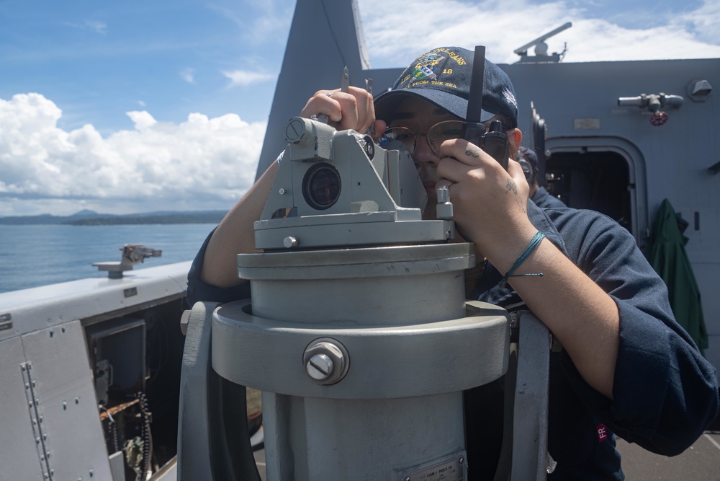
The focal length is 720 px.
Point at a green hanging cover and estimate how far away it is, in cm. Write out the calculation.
Position in the image: (677, 272)
Edge pixels: (660, 205), (700, 350)
Size in the image = √((700 − 660)² + (350 − 205)²) = 150 px
Physical size ≈ 61.3 cm
Depth = focal length × physical size / size in the image = 720 × 61.3 / 150 = 294.2 cm
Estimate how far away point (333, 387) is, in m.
0.753
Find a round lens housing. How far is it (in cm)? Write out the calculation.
Position in the image: (321, 186)
Edge pixels: (319, 210), (324, 162)
Size in the image = √((324 − 319)² + (210 − 162)²) = 48 px
Physical size ≈ 5.5 cm
Depth = focal length × physical size / size in the image = 720 × 5.5 / 48 = 82.5 cm
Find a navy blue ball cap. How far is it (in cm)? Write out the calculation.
Position in the image: (450, 86)
Edge pixels: (378, 96), (513, 89)
Size in the image = √((513 − 378)² + (96 − 89)²) = 135 px
Physical size ≈ 20.7 cm
Depth = focal length × physical size / size in the image = 720 × 20.7 / 135 = 110.4 cm
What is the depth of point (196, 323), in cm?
92.1
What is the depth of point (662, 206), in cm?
300.4
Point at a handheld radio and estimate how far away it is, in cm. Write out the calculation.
Position in the image: (475, 112)
Edge pixels: (475, 47), (505, 169)
Size in the image = √((505 − 475)² + (169 − 47)²) = 126 px
Physical size ≈ 16.0 cm
Depth = focal length × physical size / size in the image = 720 × 16.0 / 126 = 91.4 cm
